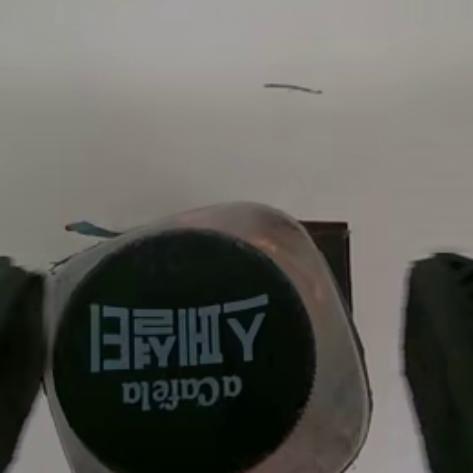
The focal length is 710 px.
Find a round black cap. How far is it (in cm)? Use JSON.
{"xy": [186, 359], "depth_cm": 10.3}
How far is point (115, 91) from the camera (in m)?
0.290
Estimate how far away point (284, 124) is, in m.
0.289
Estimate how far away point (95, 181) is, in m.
0.281
